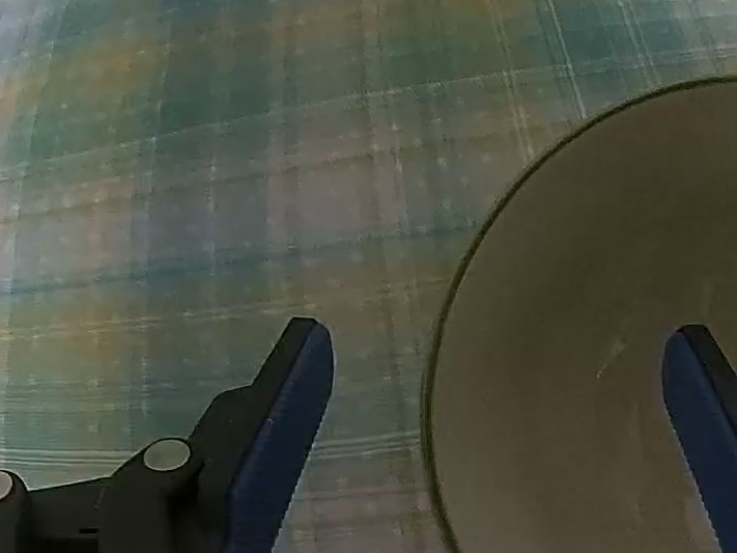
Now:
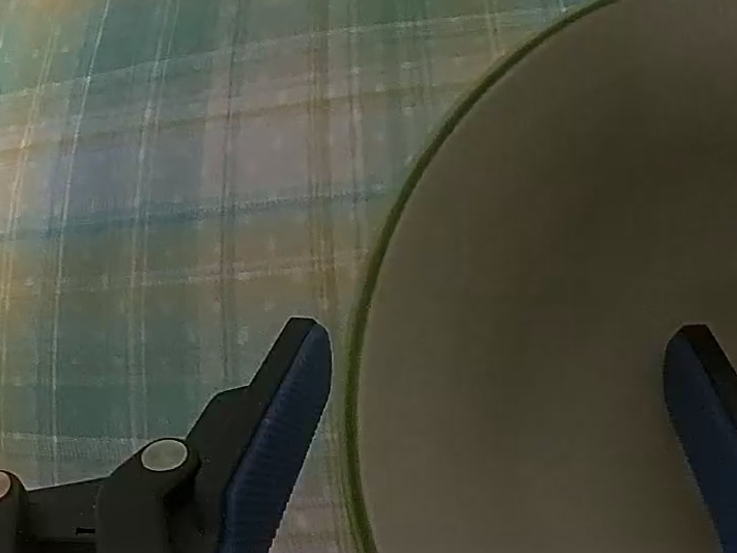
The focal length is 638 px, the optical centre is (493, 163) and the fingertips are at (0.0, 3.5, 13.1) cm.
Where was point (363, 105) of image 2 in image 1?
[404, 157]
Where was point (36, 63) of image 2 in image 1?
[102, 125]
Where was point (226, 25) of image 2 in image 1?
[277, 89]
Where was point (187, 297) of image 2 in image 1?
[263, 327]
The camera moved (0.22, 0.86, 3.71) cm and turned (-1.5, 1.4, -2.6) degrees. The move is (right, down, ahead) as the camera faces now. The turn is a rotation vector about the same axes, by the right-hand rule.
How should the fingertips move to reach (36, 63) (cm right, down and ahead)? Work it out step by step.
Match in image 1: (102, 125)
Lens distortion: too large to triangulate
Estimated depth ~ 20.4 cm
Right of the camera ~ -18.1 cm
Down from the camera ~ -4.0 cm
Offset = (right, down, depth) - fingertips = (-18.1, -4.0, 20.4) - (0.0, 3.5, 13.1) = (-18.1, -7.5, 7.3) cm
Between the fingers? no
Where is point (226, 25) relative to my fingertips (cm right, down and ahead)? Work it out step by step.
Match in image 1: (277, 89)
Lens distortion: too large to triangulate
Estimated depth ~ 21.1 cm
Right of the camera ~ -9.6 cm
Down from the camera ~ -4.9 cm
Offset = (right, down, depth) - fingertips = (-9.6, -4.9, 21.1) - (0.0, 3.5, 13.1) = (-9.6, -8.4, 8.0) cm
Between the fingers? no
